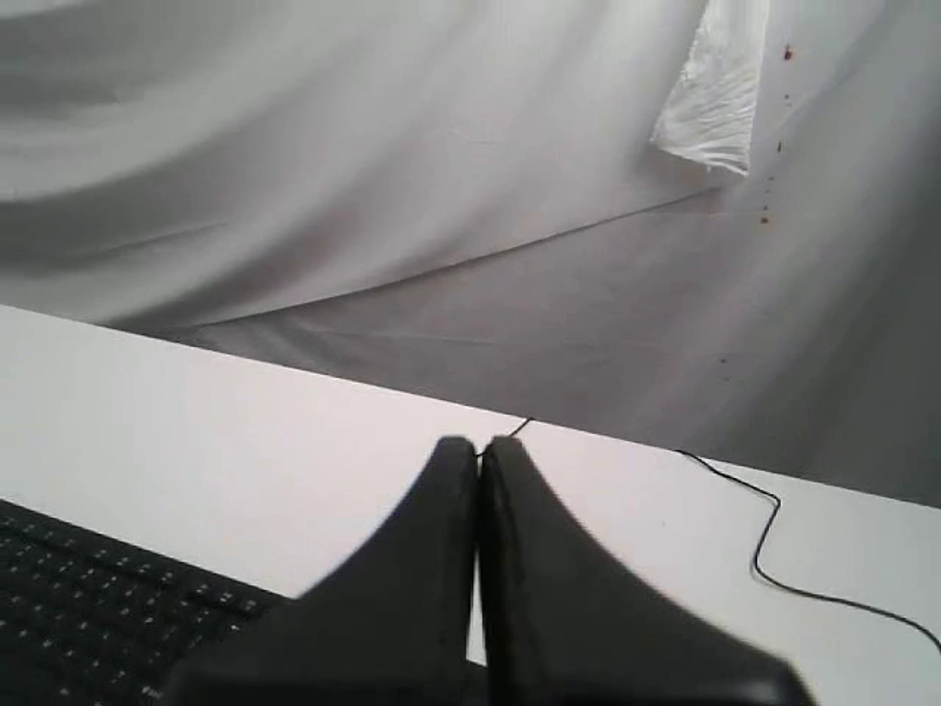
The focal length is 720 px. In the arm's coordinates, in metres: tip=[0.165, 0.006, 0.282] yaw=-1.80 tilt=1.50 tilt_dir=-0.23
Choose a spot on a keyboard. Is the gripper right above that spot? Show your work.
Keyboard: at (103, 614)
Where the gripper would land: below the image
Offset right in the image ~ -0.214 m
Offset up in the image ~ 0.250 m
Image right, in the arm's axes = (cos(yaw), sin(yaw)) = (cos(-1.80), sin(-1.80)) = (-0.227, -0.974)
Image up, in the arm's axes = (-sin(yaw), cos(yaw)) = (0.974, -0.227)
Move = offset right * image right + offset up * image up = -0.214 * (-0.227, -0.974) + 0.250 * (0.974, -0.227) = (0.292, 0.152) m
Goal = tip + move = (0.165, 0.006) + (0.292, 0.152) = (0.457, 0.158) m
Length of the move = sqrt(0.292**2 + 0.152**2) = 0.329 m
Lined up (within 0.02 m)? 0.329 >= 0.02, so no
